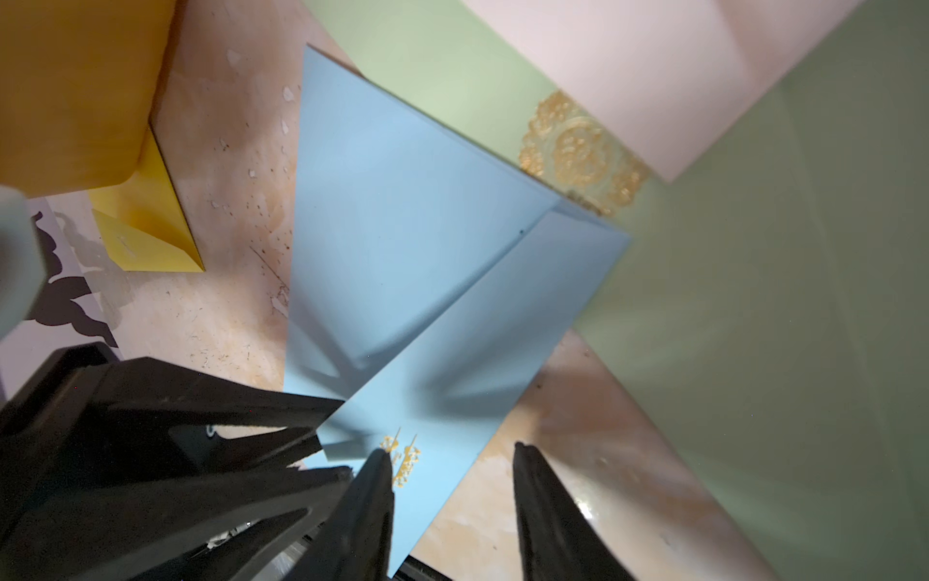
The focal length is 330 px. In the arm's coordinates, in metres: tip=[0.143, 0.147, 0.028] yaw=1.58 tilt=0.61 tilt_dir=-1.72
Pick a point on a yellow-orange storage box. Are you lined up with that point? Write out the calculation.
Yellow-orange storage box: at (75, 90)
Spot straight below the gripper: (487, 423)
Error right in the picture ≈ -0.190 m
Error up in the picture ≈ 0.102 m
Picture right, in the arm's axes = (cos(yaw), sin(yaw)) = (cos(1.58), sin(1.58)) = (-0.009, 1.000)
Picture up, in the arm's axes = (-sin(yaw), cos(yaw)) = (-1.000, -0.009)
Move = error right · picture right + error up · picture up = -0.190 · (-0.009, 1.000) + 0.102 · (-1.000, -0.009) = (-0.100, -0.191) m
Goal = tip + move = (0.143, 0.147) + (-0.100, -0.191) = (0.043, -0.044) m
Length of the move = √((-0.100)² + (-0.191)²) = 0.216 m
Lined up (within 0.02 m)? 0.216 ≥ 0.02, so no
